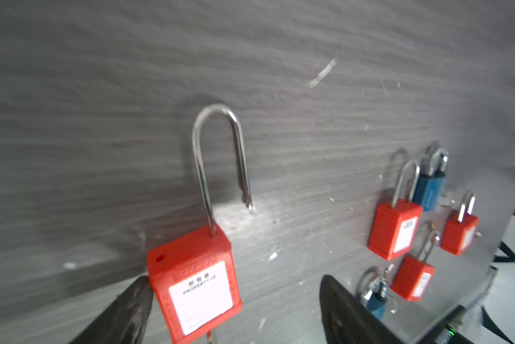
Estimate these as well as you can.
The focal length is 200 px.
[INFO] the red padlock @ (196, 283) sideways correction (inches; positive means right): -0.6
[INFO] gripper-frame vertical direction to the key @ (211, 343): down
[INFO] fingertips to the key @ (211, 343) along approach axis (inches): 0.4
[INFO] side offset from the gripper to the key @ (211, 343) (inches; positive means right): -0.5
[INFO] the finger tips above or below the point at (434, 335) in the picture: above
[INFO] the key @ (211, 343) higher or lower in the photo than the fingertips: lower
